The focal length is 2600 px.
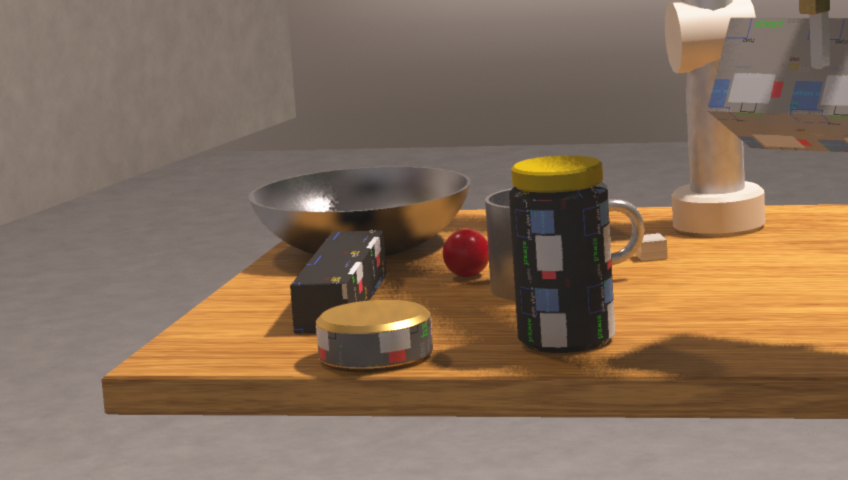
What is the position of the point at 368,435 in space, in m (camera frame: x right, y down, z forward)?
(-0.092, 0.324, 4.308)

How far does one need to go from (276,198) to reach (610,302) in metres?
0.509

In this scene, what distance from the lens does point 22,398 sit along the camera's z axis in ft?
15.359

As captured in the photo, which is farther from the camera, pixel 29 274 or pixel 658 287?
pixel 29 274

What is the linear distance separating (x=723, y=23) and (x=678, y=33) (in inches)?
1.54

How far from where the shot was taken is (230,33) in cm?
713.1

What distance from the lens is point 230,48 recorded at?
7134 mm

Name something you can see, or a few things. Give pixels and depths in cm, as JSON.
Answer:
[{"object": "box", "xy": [338, 276], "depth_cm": 202.5}, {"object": "jar", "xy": [561, 254], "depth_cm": 188.5}]

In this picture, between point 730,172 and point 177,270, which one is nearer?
point 730,172

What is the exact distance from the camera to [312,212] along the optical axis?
7.223 feet

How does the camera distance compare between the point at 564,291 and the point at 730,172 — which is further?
the point at 730,172

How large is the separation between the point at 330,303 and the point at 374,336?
0.134 m

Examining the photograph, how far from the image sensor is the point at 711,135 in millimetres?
2243

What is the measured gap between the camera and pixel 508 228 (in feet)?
6.770

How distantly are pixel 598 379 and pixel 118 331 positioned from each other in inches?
132.46

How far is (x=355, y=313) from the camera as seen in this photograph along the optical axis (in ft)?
6.305

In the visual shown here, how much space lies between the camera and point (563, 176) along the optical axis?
1.876m

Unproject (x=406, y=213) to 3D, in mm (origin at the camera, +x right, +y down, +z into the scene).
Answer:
(-15, -22, 2206)
